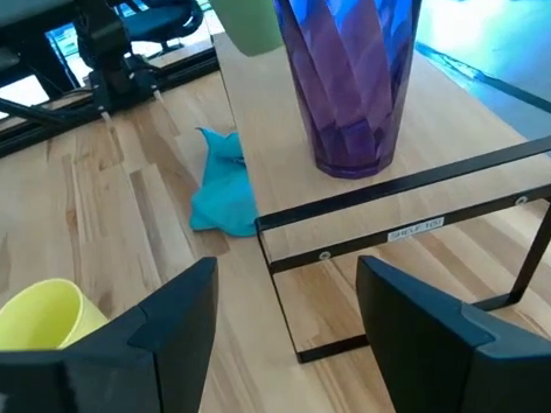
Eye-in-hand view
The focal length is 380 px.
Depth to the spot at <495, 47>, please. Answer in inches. about 94.5 inches
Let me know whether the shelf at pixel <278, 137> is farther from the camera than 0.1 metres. yes
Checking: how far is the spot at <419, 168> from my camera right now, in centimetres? about 27.5 centimetres
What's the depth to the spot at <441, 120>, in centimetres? about 30.9 centimetres
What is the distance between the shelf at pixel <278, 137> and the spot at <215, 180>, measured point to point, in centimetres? about 21.1 centimetres
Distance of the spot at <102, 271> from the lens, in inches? about 17.9 inches
